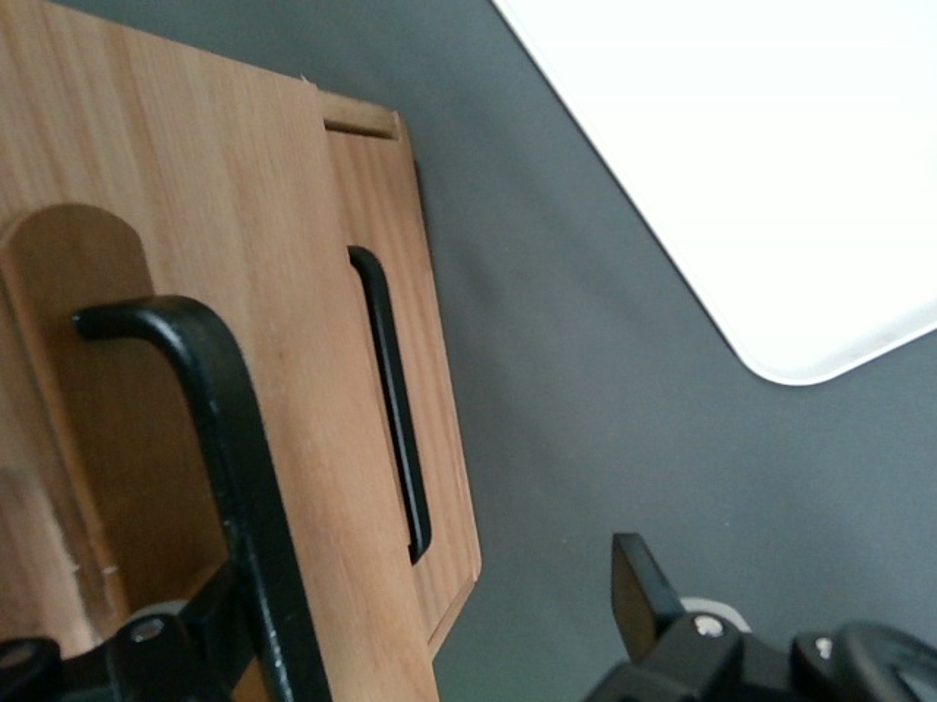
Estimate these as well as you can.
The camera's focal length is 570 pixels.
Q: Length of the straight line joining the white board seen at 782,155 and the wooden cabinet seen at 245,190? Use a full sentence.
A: Taking depth into account, the white board seen at 782,155 and the wooden cabinet seen at 245,190 are 272 mm apart.
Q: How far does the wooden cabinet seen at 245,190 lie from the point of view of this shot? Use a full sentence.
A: The wooden cabinet seen at 245,190 sits 186 mm from the camera.
